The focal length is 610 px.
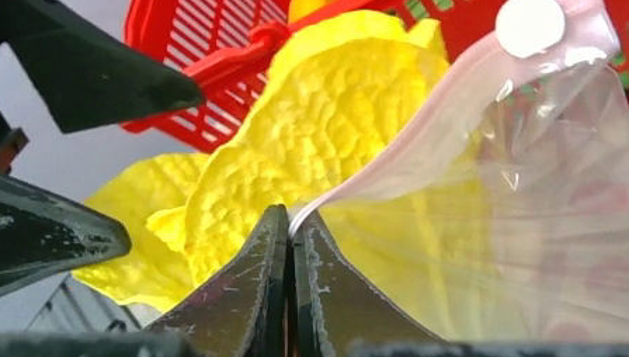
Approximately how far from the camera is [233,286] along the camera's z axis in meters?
0.095

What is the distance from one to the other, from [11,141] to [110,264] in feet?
0.363

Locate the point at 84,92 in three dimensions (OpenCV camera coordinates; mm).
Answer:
(-106, -40, 276)

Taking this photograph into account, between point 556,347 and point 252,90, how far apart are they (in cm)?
38.6

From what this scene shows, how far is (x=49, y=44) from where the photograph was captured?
0.262 m

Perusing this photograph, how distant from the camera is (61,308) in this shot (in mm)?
773

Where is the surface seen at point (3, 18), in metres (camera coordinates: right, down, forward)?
(-0.135, -0.069, 0.257)

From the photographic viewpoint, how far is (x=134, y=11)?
0.496 meters

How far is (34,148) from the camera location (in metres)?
0.722

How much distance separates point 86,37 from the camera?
25.9 centimetres

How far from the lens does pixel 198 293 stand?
0.093 m

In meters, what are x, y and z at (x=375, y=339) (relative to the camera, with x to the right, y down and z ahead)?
(0.007, 0.019, 0.076)

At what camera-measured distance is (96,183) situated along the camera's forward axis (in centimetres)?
78.5

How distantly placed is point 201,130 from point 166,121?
1.12 inches

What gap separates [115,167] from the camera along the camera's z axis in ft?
2.609
